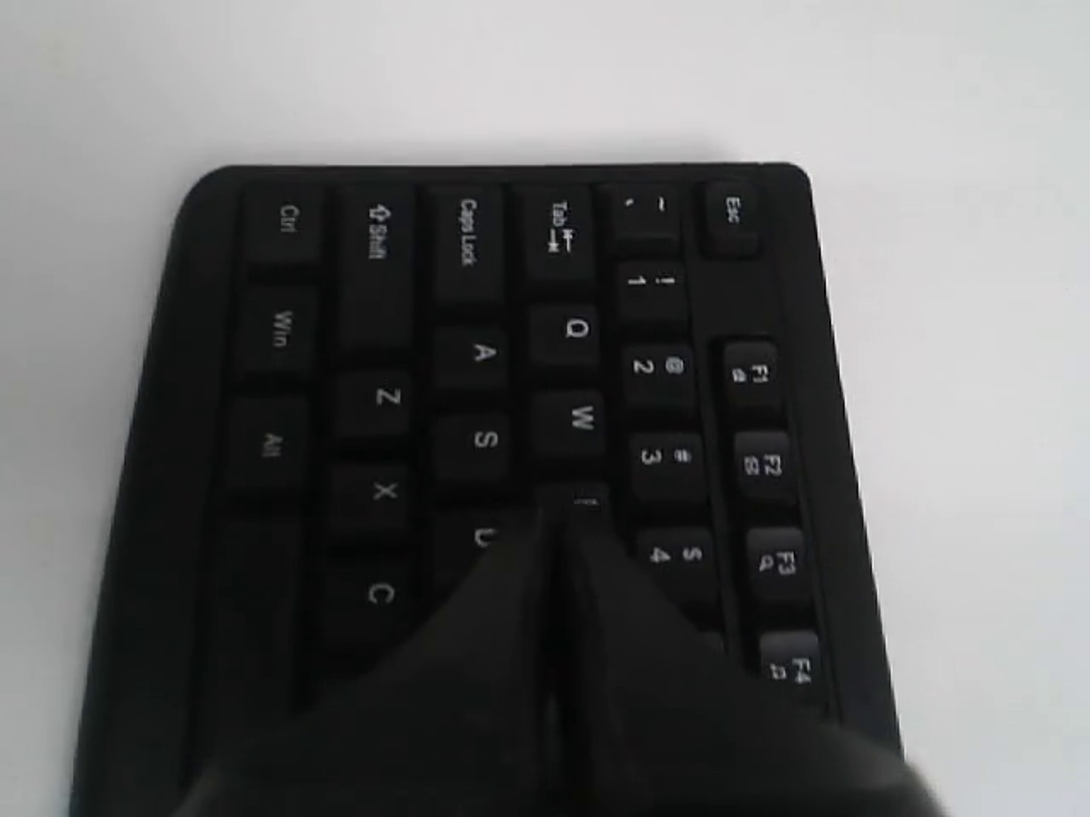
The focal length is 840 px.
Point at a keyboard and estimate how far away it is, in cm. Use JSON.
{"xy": [402, 356], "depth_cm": 16.9}
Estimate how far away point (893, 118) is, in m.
0.220
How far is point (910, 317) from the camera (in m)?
0.201
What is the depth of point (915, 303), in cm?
20.2
